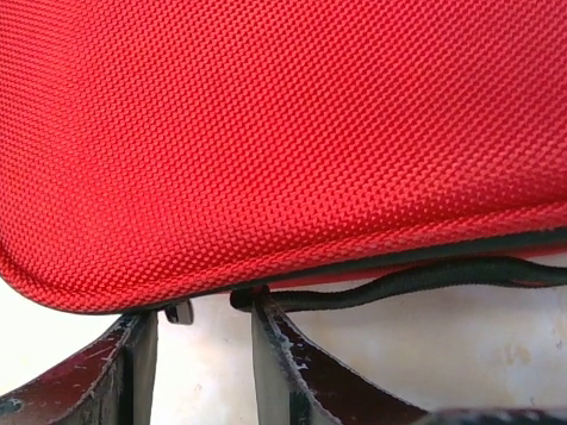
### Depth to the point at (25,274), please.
About 12.0 centimeters from the camera.

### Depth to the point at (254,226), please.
About 10.9 centimeters from the camera.

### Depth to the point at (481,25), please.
About 11.2 centimeters from the camera.

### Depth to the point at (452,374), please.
About 19.4 centimeters from the camera.

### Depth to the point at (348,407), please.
About 7.5 centimeters from the camera.

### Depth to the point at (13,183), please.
About 12.6 centimeters from the camera.

